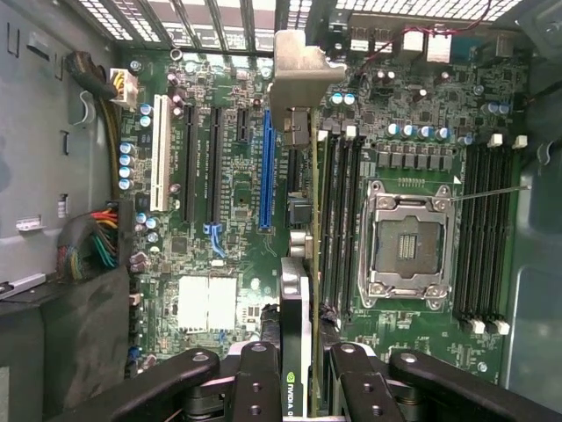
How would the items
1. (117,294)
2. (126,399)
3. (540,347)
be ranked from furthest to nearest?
(540,347), (117,294), (126,399)

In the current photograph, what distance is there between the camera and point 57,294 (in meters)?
0.175

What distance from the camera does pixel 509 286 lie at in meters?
0.284

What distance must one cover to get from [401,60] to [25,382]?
11.95 inches

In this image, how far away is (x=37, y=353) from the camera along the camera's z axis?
0.156m

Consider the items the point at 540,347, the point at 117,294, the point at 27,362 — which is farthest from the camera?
the point at 540,347

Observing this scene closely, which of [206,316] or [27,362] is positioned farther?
[206,316]

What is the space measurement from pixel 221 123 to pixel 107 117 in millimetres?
83

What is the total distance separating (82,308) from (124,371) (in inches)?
3.63

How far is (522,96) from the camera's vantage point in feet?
0.908

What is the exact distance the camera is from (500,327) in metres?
0.270

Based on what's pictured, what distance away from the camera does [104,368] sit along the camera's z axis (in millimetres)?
220

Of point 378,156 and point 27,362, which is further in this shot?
point 378,156

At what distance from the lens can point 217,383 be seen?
0.308 feet

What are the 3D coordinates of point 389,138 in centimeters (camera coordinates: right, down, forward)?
(8.7, -6.1, 27.4)

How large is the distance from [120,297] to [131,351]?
6.3 centimetres

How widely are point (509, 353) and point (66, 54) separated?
0.391m

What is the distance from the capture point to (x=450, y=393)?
8.6cm

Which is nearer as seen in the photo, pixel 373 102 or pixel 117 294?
pixel 117 294

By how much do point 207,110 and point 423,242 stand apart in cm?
20.1

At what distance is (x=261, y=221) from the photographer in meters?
0.269

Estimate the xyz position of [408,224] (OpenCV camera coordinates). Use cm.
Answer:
(10.3, 0.8, 27.7)

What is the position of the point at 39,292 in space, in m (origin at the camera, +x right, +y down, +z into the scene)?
(-0.123, 0.040, 0.175)
